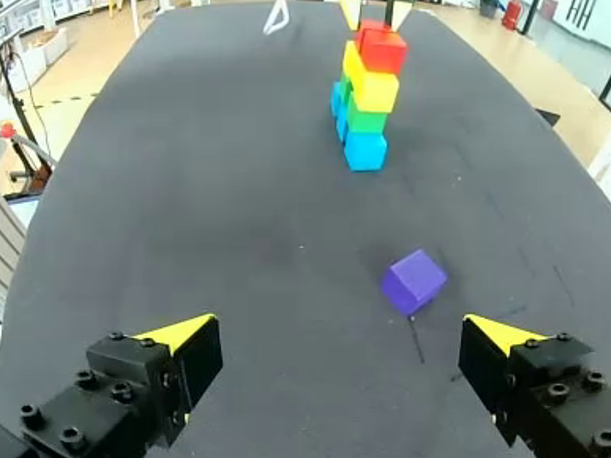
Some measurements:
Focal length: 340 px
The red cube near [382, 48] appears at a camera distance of 10.0 inches.
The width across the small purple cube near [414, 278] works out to 1.6 inches.
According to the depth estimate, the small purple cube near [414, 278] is 8.3 inches from the camera.
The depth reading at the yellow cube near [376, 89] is 10.5 inches.
